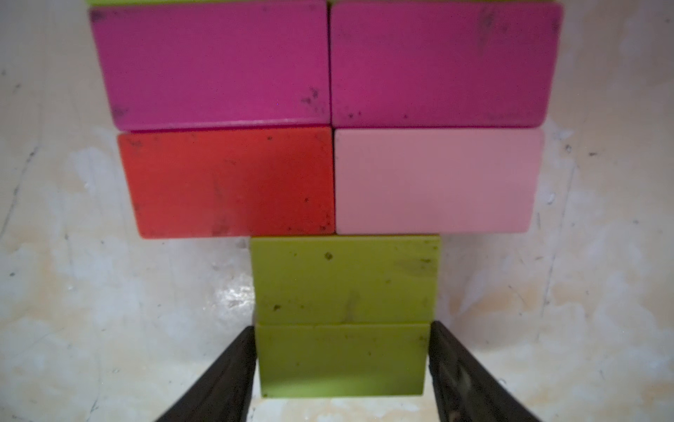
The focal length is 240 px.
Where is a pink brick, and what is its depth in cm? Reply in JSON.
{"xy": [420, 180], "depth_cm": 7.1}
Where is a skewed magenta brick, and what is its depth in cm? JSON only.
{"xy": [438, 63], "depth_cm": 6.3}
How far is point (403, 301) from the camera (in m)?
0.080
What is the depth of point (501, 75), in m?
0.064
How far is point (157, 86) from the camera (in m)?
0.063
